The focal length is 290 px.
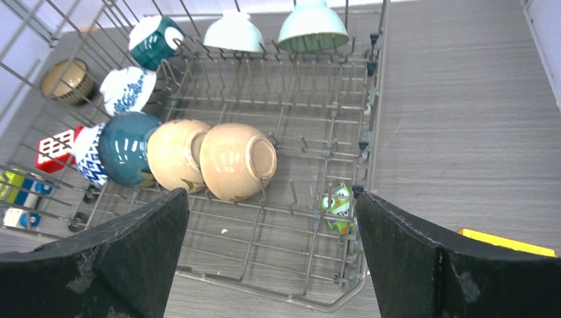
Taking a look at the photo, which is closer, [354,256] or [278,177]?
[354,256]

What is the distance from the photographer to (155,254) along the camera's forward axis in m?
0.11

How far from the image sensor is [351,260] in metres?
0.40

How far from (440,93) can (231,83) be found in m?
0.39

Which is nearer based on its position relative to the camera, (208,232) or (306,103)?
(208,232)

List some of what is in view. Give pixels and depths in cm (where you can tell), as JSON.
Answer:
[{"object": "yellow block", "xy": [506, 242]}, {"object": "beige bowls", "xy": [237, 160], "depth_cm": 36.5}, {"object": "green owl toy", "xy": [339, 203], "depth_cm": 42.5}]

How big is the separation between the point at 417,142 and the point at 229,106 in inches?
13.63

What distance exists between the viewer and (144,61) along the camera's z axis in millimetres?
529

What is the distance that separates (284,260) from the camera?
422mm

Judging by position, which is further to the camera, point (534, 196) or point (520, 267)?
point (534, 196)

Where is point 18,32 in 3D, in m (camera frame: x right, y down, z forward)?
(-0.348, -0.175, 0.381)

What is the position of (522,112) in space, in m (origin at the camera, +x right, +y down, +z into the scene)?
(0.392, -0.080, 0.451)

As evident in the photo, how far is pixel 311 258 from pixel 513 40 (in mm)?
535

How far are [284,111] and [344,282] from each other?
30.7cm

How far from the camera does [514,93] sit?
18.40 inches

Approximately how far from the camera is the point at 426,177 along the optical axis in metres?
0.44

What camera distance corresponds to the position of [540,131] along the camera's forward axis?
433 millimetres

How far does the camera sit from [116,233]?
0.287ft
